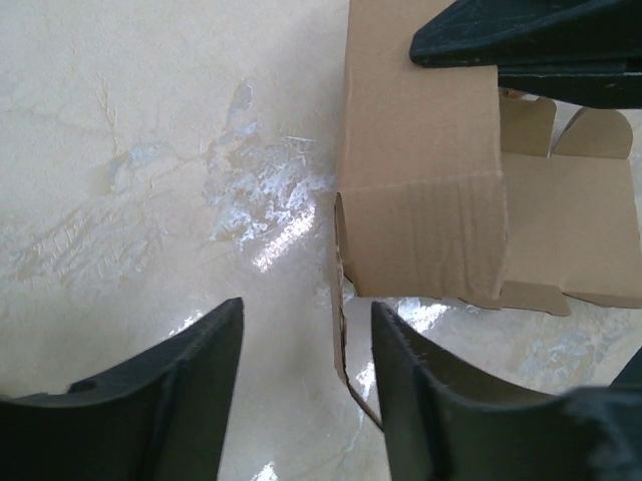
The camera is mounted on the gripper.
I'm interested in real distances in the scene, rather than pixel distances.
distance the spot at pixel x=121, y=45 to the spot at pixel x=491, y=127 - 27.0 cm
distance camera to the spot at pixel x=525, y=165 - 28.8 cm
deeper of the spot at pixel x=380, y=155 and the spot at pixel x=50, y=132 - the spot at pixel x=50, y=132
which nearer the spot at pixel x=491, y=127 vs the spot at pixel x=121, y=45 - the spot at pixel x=491, y=127
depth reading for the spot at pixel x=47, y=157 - 26.2 cm
